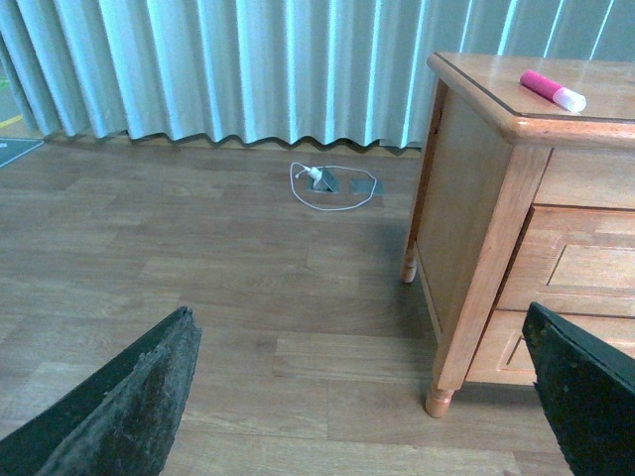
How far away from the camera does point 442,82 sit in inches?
26.36

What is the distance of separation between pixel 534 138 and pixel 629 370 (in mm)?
353

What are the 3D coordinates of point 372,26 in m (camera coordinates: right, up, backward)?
(0.202, 0.796, -1.439)

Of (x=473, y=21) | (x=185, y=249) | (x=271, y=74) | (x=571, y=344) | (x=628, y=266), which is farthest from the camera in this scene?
(x=271, y=74)

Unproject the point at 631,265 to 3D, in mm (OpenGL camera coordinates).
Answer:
(373, -26, -465)

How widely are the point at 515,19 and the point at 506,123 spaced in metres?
1.31

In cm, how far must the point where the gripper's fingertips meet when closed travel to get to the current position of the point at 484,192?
40.7

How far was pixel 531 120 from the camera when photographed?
1.206 ft

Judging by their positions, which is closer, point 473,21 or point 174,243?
point 174,243

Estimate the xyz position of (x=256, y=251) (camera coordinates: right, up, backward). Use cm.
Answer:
(-16.6, -2.1, -108.5)

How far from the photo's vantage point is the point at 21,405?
2.202 feet

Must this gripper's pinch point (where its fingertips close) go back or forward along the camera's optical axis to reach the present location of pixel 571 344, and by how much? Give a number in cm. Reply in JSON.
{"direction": "back", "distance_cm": 2.1}

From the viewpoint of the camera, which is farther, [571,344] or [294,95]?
[294,95]

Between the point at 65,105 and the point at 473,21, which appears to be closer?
the point at 473,21

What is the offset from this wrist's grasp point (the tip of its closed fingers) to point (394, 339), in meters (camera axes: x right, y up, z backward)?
(0.151, -0.182, -0.724)

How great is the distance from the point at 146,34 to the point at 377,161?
1.04 m

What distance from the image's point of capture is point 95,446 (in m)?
0.06

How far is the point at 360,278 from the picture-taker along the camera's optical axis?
39.26 inches

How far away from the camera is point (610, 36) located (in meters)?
1.34

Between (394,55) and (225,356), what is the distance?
1.31 meters

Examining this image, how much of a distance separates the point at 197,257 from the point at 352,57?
1.01 meters

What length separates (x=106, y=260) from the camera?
3.375 ft

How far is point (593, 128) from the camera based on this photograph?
36.4cm

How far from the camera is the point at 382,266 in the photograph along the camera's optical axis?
104.5 cm

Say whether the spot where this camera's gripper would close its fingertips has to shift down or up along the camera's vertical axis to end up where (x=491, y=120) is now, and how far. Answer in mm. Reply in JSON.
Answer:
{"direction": "up", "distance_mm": 144}

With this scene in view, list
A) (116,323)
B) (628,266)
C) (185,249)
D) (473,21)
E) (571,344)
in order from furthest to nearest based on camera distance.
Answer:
(473,21), (185,249), (116,323), (628,266), (571,344)

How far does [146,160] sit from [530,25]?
5.002 ft
